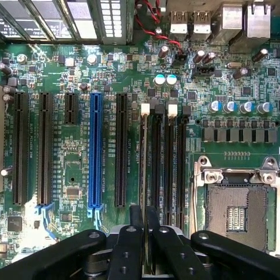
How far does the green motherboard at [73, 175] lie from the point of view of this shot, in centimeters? Around 18.5 cm
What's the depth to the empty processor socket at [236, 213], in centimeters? Around 19.1 cm
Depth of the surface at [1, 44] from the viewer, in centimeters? Around 18.3 cm
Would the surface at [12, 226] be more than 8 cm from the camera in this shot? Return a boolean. True
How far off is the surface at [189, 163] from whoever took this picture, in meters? Around 0.191 m
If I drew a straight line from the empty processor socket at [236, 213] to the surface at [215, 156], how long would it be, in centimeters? Around 4.9 cm
